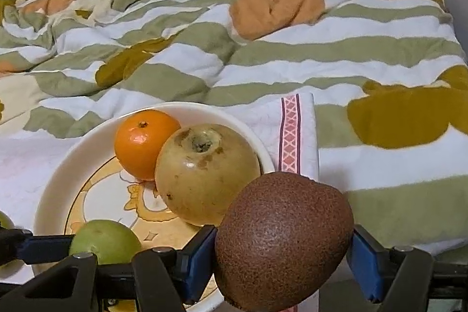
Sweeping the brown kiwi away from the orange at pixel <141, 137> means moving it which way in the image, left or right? Right
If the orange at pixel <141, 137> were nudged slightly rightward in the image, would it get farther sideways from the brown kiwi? No
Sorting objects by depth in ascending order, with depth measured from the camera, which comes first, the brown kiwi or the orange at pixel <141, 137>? The brown kiwi
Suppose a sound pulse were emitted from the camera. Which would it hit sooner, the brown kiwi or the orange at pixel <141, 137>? The brown kiwi
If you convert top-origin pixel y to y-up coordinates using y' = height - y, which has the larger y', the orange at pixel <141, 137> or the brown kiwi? The orange
